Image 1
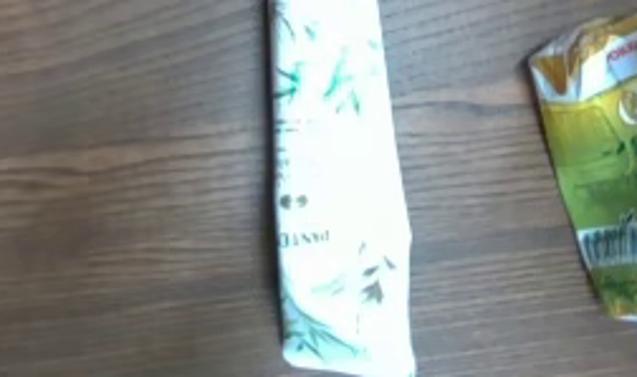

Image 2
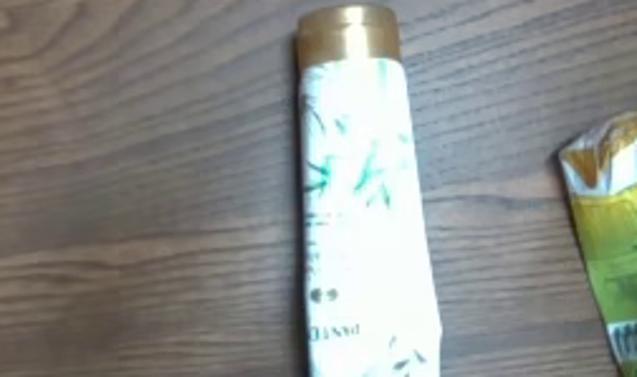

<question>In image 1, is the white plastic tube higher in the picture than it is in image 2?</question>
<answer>yes</answer>
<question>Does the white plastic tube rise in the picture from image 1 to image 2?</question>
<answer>no</answer>
